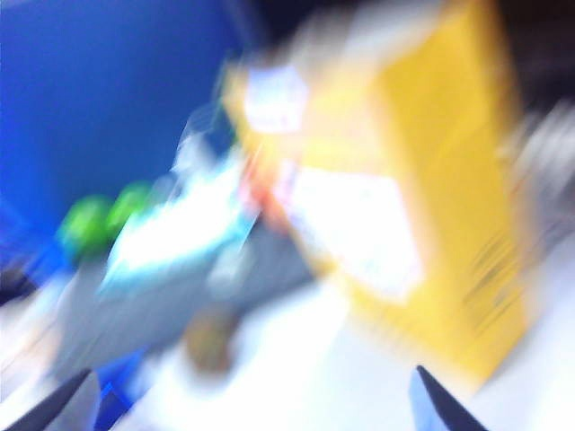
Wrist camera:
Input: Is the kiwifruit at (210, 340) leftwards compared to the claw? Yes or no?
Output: yes
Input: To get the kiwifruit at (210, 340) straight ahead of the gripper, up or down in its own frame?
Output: The gripper should go down.
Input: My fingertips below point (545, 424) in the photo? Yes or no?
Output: No.
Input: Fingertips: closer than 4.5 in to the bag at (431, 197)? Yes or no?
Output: no
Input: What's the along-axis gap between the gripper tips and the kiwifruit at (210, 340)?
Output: That'd be 0.218 m.
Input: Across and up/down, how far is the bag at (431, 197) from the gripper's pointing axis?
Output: Shift 0.083 m to the right and 0.030 m down.
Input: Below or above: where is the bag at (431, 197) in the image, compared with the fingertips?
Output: In the image, the bag at (431, 197) is above the fingertips.
